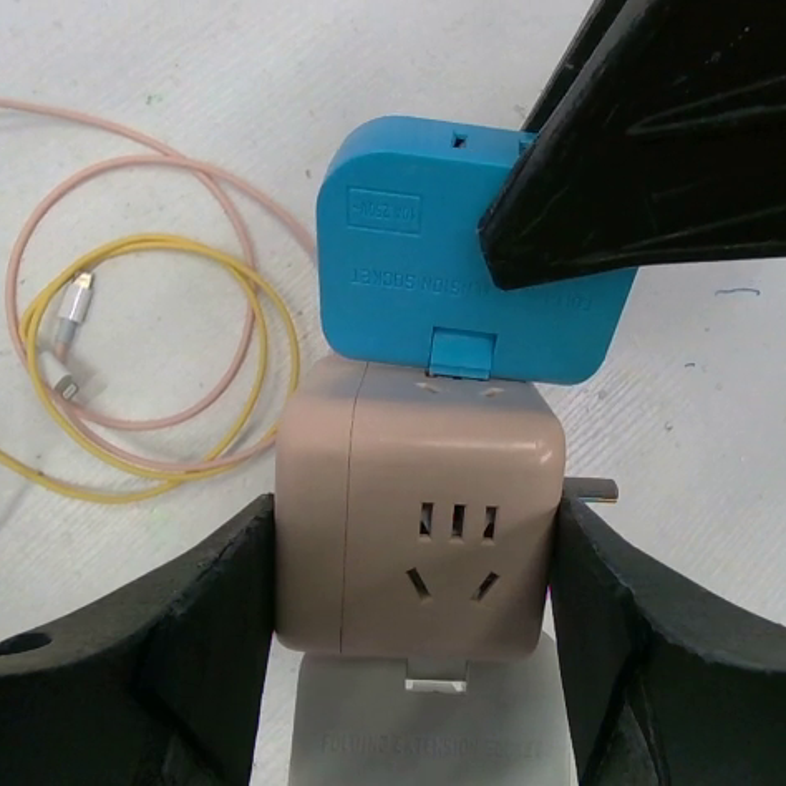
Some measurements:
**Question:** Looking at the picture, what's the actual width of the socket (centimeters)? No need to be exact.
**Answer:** 5 cm.

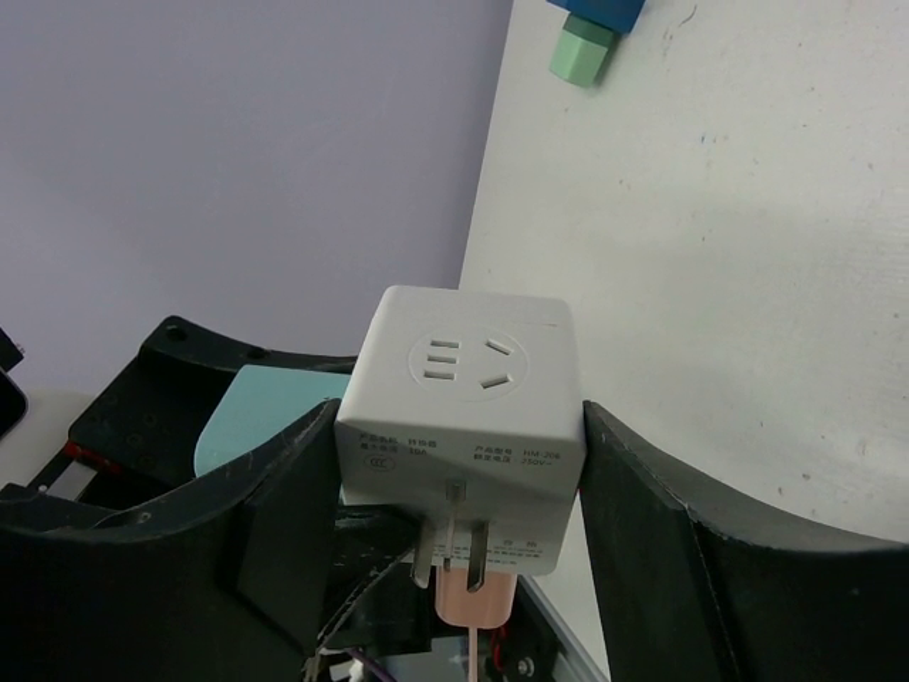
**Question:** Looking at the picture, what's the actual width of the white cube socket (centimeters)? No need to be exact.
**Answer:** 6 cm.

